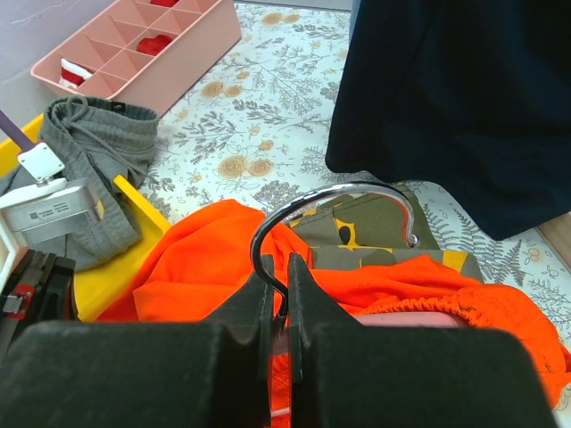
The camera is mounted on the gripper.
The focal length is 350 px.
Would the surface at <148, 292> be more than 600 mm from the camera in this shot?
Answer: no
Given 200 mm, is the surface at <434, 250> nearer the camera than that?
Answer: no
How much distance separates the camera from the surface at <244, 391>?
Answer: 55 mm
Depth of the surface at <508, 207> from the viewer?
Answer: 333 mm
